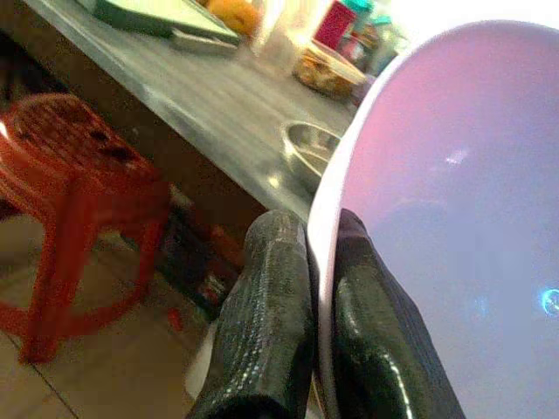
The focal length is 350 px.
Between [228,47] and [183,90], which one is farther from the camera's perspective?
[228,47]

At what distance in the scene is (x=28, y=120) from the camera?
23.16 inches

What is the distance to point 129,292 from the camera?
939 millimetres

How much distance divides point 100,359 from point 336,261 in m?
0.935

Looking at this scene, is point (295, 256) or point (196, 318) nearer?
point (295, 256)

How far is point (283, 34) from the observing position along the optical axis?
0.605 m

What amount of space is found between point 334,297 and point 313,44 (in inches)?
27.38

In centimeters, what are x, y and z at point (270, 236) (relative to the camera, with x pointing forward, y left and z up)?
(7.5, 0.2, -0.7)

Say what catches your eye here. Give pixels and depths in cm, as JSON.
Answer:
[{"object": "red plastic stool", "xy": [69, 166], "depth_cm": 55.4}]

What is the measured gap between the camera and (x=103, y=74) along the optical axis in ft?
1.215

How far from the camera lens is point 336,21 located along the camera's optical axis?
2.633 feet

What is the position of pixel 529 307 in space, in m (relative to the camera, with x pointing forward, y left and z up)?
(0.143, -0.103, -0.042)

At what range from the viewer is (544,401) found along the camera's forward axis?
0.440ft

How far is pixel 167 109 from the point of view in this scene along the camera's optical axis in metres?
0.348

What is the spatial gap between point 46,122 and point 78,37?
0.311 metres

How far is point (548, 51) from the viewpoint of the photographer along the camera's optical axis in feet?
0.337

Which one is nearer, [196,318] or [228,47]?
[228,47]

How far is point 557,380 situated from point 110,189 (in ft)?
1.913
